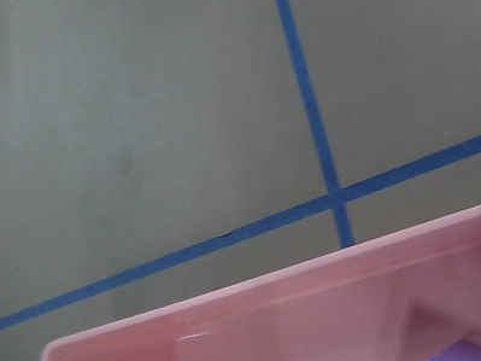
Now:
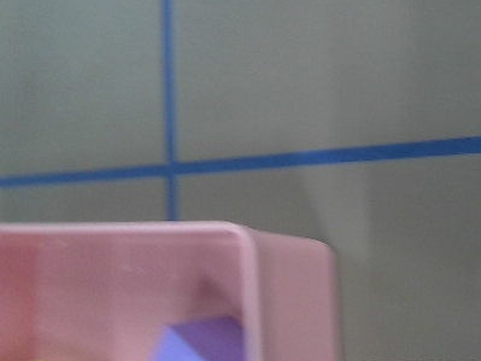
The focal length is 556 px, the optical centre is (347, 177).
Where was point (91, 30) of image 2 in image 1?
[259, 102]
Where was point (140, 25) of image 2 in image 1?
[321, 75]
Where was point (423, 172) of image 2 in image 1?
out of view
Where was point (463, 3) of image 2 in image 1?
out of view
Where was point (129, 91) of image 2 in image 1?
[332, 146]
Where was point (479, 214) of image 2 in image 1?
out of view
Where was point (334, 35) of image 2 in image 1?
out of view
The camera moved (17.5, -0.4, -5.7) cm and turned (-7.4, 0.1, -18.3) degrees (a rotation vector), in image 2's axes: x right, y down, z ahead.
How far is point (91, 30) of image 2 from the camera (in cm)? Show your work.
Match in image 1: (259, 102)
Lens distortion: small
Without the rotation = (259, 102) rotated by (7.4, -0.1, 18.3) degrees = (296, 3)
Disparity in x = 296 - 91 = 205 px
Pixels from centre = 296 - 347 = -51 px
Depth = (focal length * move right - pixels from centre * move ahead) / disparity = (556 * 17.5 - (-51) * (-5.7)) / 205 = (9730 - 290.7) / 205 = 9439.3 / 205 = 46.0 cm
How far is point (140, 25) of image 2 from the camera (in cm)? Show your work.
Match in image 1: (321, 75)
Lens distortion: small
Without the rotation = (321, 75) rotated by (7.4, -0.1, 18.3) degrees = (365, -4)
Disparity in x = 365 - 140 = 225 px
Pixels from centre = 365 - 347 = 18 px
Depth = (focal length * move right - pixels from centre * move ahead) / disparity = (556 * 17.5 - 18 * (-5.7)) / 225 = (9730 - (-102.6)) / 225 = 9832.6 / 225 = 43.7 cm
